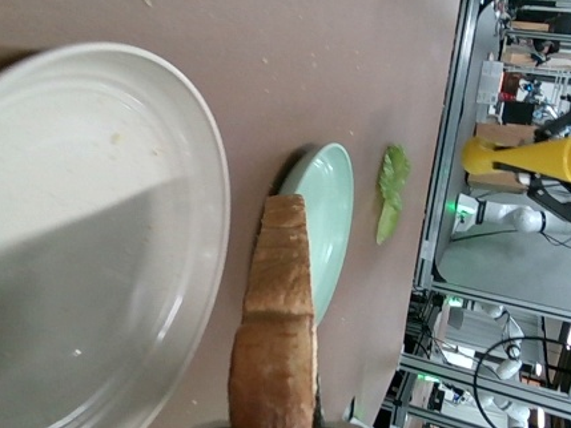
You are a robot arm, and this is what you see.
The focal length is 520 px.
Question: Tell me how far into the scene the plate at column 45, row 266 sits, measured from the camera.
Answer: about 0.222 m

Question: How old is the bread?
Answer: I can't tell the bread's age from a photo.

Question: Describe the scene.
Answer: A piece of brown-crusted bread is in the foreground above a brownish tabletop, with a large white plate, a pale green dish and a green leaf nearby. Crumbs are scattered on the table. Behind it is a workshop or lab area with white robot arms, metal frames and a yellow object.

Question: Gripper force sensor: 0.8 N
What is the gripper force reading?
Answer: 0.8 N

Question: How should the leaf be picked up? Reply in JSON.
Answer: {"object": "leaf", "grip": "light pinch", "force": "low", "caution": "avoid tearing or crushing it"}

